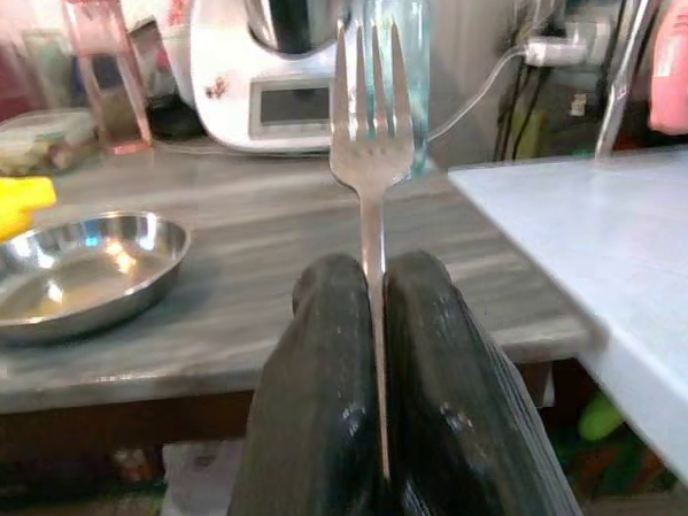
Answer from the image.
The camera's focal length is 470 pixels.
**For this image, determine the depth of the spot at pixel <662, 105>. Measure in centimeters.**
Roughly 45.6 cm.

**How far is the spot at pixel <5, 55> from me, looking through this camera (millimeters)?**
About 709 mm from the camera.

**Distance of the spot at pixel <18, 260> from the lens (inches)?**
Around 13.5 in.

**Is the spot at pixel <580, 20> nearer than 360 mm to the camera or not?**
no

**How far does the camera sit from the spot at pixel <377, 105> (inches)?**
5.1 in.

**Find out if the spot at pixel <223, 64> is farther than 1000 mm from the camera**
no

